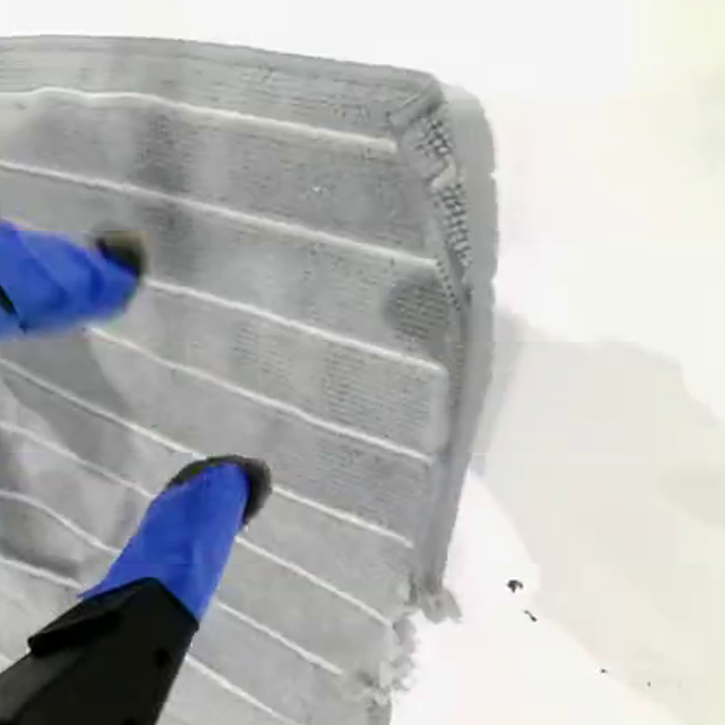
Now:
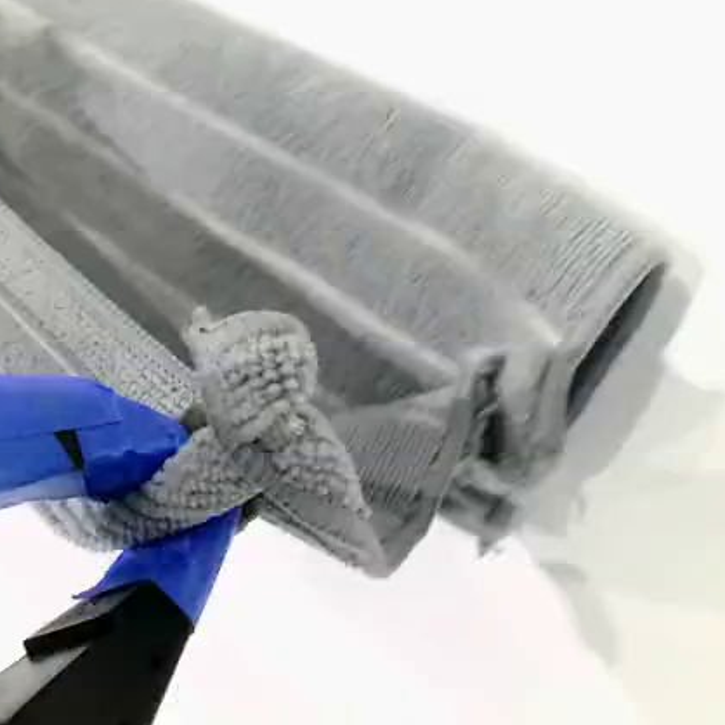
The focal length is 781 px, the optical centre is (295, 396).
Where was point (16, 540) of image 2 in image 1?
out of view
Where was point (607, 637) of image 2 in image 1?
out of view
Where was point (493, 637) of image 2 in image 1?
out of view
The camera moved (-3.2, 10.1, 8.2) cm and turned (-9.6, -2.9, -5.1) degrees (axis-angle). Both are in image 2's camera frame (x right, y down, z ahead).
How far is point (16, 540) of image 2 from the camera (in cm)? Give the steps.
Same point in image 1: out of view, so can't triangulate
Depth ≈ 36.1 cm
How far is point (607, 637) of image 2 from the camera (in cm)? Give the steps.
Same point in image 1: out of view, so can't triangulate
Depth ≈ 18.5 cm
